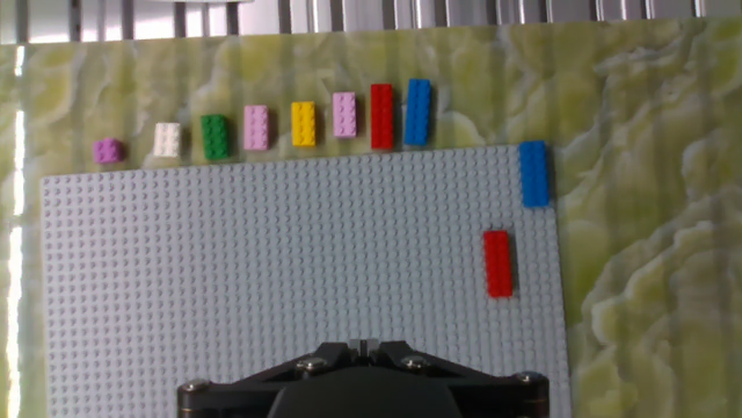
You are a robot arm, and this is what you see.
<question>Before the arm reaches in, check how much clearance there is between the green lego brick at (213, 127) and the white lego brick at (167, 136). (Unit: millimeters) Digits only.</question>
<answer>17</answer>
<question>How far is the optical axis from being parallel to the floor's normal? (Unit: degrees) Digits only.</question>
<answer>3</answer>
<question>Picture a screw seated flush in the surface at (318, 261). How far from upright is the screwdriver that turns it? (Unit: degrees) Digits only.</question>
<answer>2</answer>
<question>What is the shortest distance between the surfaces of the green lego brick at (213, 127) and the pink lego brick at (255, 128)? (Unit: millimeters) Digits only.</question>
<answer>12</answer>
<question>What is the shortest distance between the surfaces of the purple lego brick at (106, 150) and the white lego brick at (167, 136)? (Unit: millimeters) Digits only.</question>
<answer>26</answer>
